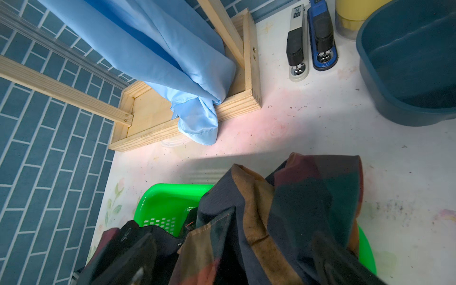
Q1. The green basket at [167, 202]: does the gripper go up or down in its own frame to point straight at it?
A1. Down.

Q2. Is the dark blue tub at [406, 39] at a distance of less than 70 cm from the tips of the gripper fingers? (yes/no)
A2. Yes.

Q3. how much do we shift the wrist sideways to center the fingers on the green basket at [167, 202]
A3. Left 139 mm.

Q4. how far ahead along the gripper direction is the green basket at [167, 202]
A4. 197 mm.

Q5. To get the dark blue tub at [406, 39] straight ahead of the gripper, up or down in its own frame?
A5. Up.

